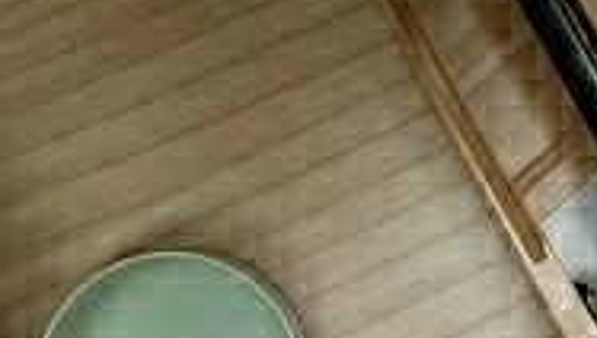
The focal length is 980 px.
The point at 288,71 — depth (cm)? Around 46.0 cm.
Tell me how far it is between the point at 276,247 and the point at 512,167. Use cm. Looks like 11.8 cm.
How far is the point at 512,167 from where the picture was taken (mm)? The camera is 463 mm from the point at 512,167.
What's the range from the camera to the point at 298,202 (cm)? Depth: 46.0 cm.
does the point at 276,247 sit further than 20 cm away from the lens yes
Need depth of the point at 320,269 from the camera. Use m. Roughly 0.459 m from the viewpoint.
